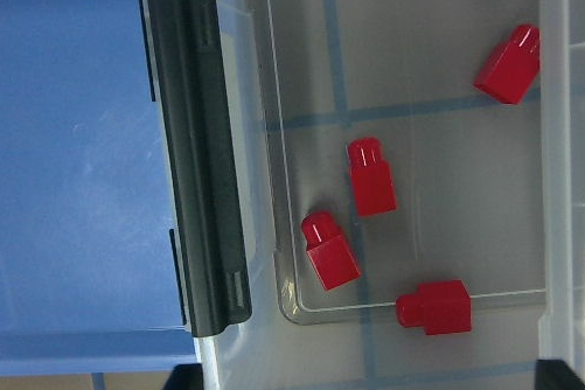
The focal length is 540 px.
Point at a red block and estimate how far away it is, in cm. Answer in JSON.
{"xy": [509, 71], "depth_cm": 39.6}
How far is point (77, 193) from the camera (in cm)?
44.5
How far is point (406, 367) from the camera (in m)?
0.470
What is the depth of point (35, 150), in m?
0.439
